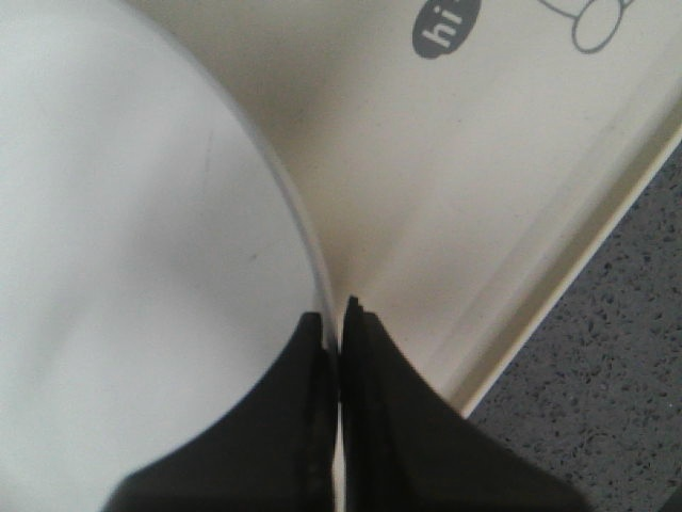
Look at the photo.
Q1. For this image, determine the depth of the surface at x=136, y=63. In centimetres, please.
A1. 18.0 centimetres.

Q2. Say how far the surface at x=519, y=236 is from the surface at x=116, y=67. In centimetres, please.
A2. roughly 15.2 centimetres

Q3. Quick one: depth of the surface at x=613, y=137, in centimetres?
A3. 18.3 centimetres from the camera.

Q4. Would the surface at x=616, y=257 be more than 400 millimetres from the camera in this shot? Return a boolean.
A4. False

